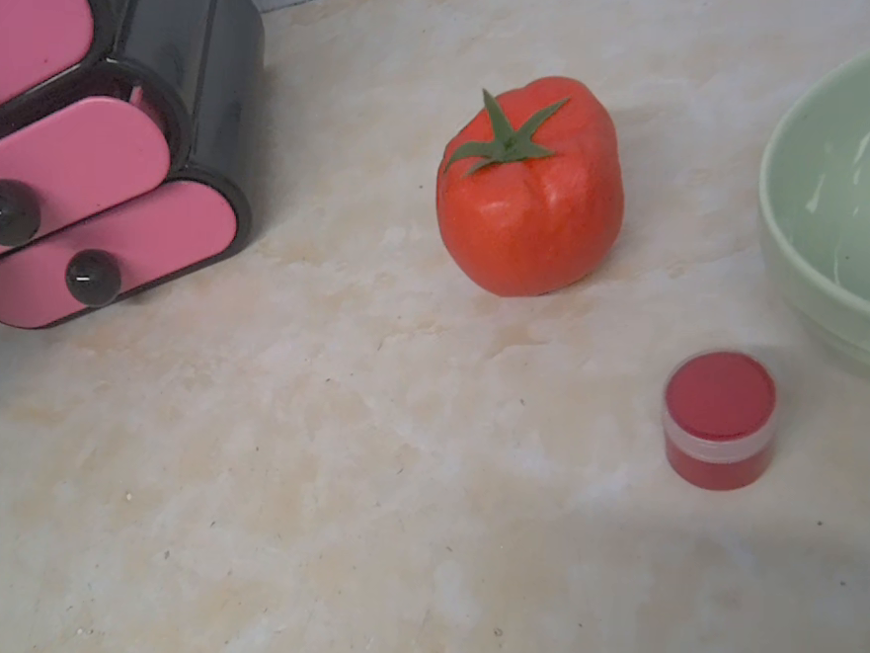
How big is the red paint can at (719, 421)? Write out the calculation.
Physical size ≈ 4.2 cm
Edge pixels: (719, 351), (719, 490)
Apparent size = 490 − 351 = 139 px
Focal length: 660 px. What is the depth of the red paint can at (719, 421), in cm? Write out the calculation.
Distance from the camera = focal length × physical size ÷ apparent size = 660 × 4.2 ÷ 139 = 19.9 cm
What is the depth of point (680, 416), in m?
0.207
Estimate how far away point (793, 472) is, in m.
0.217
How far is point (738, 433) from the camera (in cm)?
19.8
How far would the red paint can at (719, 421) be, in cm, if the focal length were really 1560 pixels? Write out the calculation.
Distance from the camera = focal length × physical size ÷ apparent size = 1560 × 4.2 ÷ 139 = 47.1 cm
